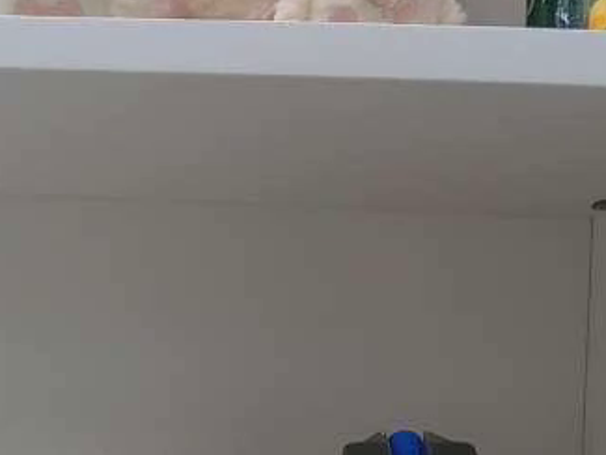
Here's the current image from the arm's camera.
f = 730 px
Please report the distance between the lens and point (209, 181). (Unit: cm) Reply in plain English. Relative to the camera, point (209, 181) sits at a depth of 40.7cm.
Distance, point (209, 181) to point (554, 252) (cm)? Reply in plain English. The distance of point (209, 181) from point (554, 252) is about 21.2cm.
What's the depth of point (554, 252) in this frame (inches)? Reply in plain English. The depth of point (554, 252) is 17.3in.
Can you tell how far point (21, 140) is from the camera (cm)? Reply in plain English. The distance between the lens and point (21, 140) is 34.7cm.
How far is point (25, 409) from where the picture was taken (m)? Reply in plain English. The distance between the lens and point (25, 409) is 0.479m.
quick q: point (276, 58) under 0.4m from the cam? Yes.
